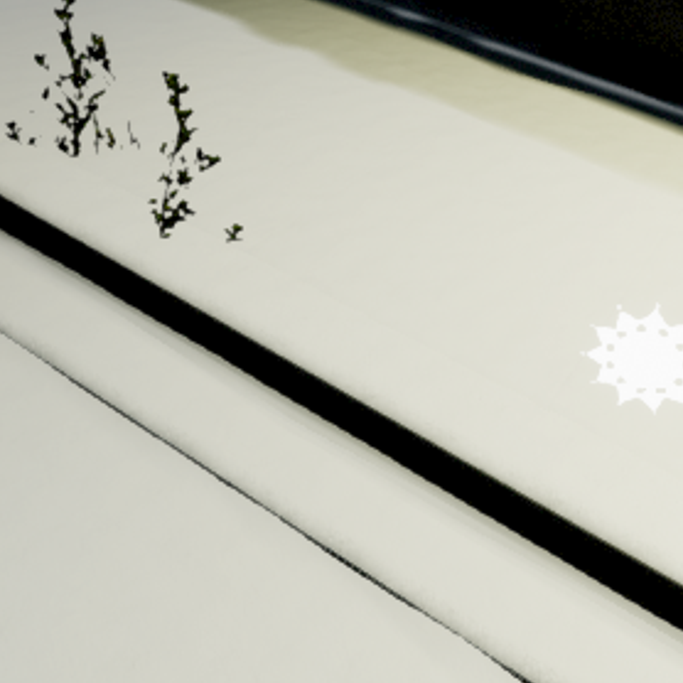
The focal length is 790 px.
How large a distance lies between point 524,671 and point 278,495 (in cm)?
85

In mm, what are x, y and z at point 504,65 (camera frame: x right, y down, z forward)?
(1012, -1749, 5281)

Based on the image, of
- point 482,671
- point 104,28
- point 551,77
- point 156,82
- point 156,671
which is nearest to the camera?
point 156,671

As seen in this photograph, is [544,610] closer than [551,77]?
Yes

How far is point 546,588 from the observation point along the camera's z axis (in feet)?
7.73

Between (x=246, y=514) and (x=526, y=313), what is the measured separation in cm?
137

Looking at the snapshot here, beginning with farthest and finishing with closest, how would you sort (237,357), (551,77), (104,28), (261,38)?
(551,77) → (261,38) → (104,28) → (237,357)

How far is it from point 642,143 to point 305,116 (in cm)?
192

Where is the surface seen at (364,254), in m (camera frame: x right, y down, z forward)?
(0.08, -0.34, 3.22)

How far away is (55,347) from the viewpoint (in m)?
2.71

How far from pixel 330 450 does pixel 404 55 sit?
10.8 feet

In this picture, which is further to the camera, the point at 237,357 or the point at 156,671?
the point at 237,357

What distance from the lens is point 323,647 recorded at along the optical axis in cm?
213

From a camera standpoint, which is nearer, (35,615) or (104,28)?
(35,615)

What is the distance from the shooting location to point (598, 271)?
136 inches

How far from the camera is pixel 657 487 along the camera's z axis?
2.46 metres

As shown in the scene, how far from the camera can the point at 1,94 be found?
12.1ft

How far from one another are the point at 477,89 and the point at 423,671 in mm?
3644

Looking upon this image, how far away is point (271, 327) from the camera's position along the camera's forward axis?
8.84ft

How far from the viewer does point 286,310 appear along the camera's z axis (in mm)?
2753

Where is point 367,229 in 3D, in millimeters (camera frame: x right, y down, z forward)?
(94, -462, 3371)

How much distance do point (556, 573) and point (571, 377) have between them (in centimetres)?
75

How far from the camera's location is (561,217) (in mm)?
3777
